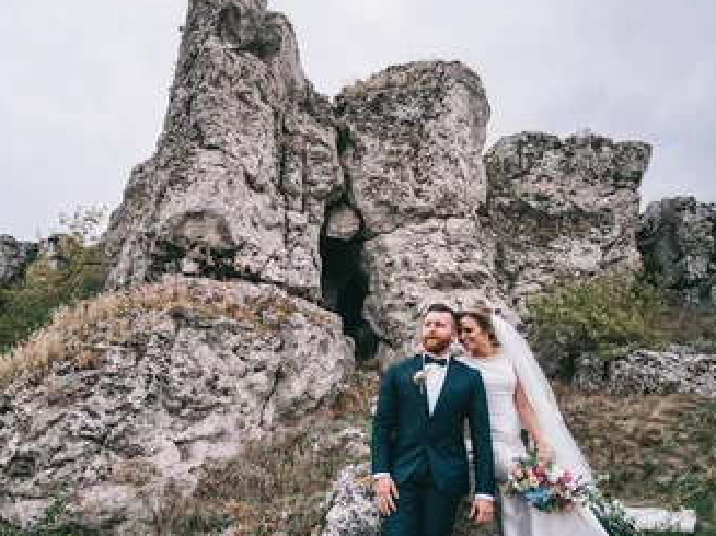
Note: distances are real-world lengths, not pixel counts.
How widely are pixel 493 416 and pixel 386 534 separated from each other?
1.57 metres

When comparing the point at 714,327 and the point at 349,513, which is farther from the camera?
the point at 714,327

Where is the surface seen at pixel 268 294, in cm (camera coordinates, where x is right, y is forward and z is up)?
(-199, 1059, -61)

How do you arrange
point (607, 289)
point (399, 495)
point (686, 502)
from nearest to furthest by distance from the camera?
1. point (399, 495)
2. point (686, 502)
3. point (607, 289)

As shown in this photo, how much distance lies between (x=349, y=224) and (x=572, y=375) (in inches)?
283

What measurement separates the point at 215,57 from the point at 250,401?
27.6 ft

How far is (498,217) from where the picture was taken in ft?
53.8

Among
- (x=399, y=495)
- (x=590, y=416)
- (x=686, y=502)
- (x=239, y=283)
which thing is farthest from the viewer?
(x=239, y=283)

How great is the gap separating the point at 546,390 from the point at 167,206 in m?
9.00

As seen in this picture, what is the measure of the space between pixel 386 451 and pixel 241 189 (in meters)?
8.87

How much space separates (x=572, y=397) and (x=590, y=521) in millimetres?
6675

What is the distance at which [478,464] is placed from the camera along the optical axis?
406cm

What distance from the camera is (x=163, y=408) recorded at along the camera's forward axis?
739cm

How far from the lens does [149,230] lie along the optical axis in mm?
11085

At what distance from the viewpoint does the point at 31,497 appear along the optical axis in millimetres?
5998

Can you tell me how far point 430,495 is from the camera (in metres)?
3.87

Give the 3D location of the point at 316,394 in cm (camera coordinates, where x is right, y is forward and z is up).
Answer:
(-92, 1024, -274)

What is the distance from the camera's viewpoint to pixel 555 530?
4.16m

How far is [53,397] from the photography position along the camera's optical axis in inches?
261

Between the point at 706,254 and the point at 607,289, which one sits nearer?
the point at 607,289

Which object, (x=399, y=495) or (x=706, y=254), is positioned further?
(x=706, y=254)

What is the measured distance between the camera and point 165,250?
36.0 ft

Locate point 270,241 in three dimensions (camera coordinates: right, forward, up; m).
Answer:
(-2.20, 12.10, 0.60)
